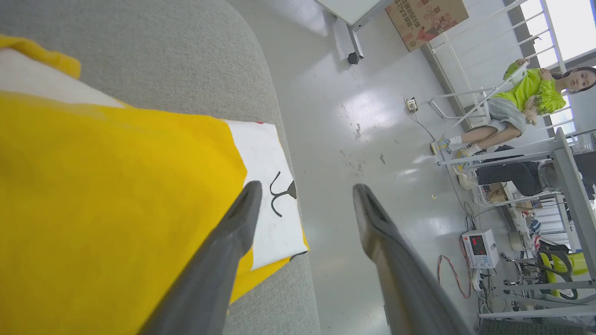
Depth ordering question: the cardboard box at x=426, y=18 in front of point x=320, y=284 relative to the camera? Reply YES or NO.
NO
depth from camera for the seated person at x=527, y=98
1.88 meters
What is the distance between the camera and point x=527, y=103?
1.88 meters
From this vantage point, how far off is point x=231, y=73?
0.24 meters
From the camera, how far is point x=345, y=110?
1.13 meters
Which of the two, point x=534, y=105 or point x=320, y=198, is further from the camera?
point x=534, y=105
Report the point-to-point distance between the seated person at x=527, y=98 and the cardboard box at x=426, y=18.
1.09 meters
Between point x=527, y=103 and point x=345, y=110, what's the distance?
1.88 meters
